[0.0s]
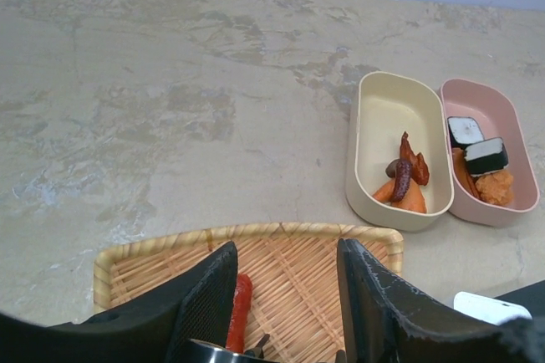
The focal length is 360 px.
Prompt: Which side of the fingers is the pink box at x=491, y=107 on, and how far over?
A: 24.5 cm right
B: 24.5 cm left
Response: A

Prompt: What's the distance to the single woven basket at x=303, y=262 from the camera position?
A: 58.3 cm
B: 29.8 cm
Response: B

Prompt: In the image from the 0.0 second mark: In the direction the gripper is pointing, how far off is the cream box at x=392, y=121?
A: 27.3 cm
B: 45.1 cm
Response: A

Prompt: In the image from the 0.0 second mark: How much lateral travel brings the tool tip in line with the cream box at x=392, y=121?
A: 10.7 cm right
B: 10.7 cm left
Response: A

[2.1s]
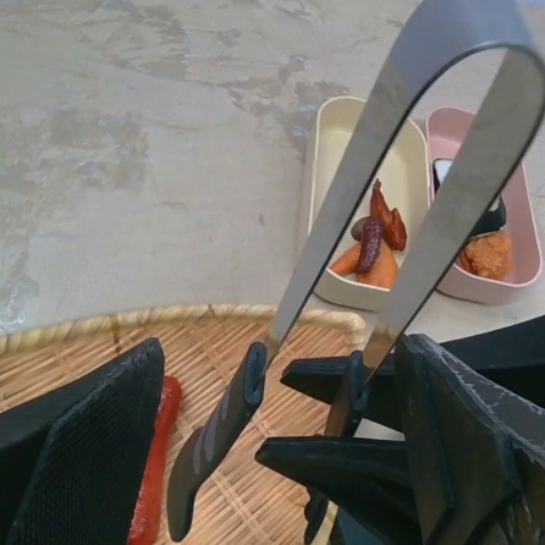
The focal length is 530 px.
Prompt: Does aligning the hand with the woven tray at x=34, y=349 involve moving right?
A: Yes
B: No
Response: B

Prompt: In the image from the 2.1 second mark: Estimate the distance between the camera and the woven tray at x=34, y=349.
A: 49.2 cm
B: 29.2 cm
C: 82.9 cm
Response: B

